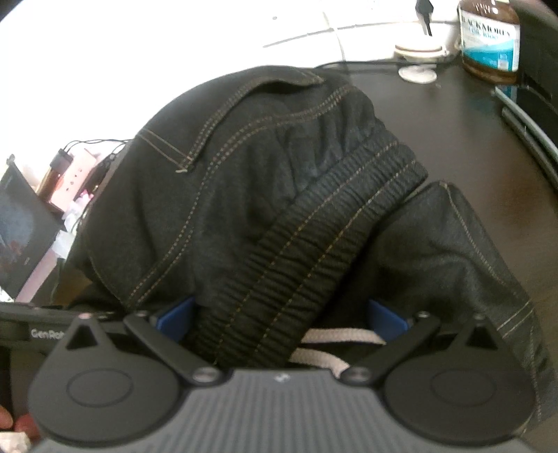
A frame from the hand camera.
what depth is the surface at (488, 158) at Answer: Around 6.7 in.
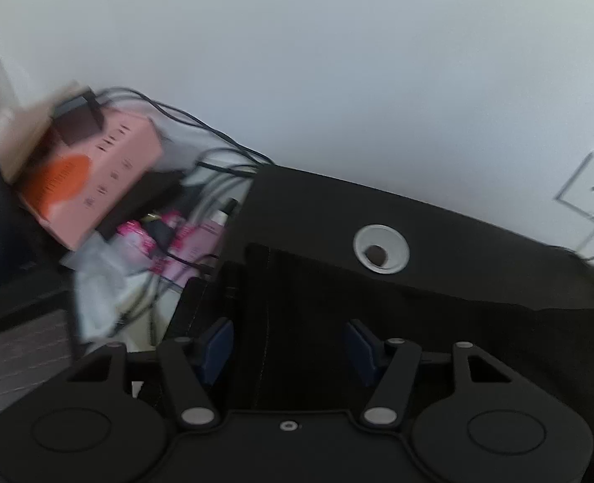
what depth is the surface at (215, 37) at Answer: Around 11.6 in.
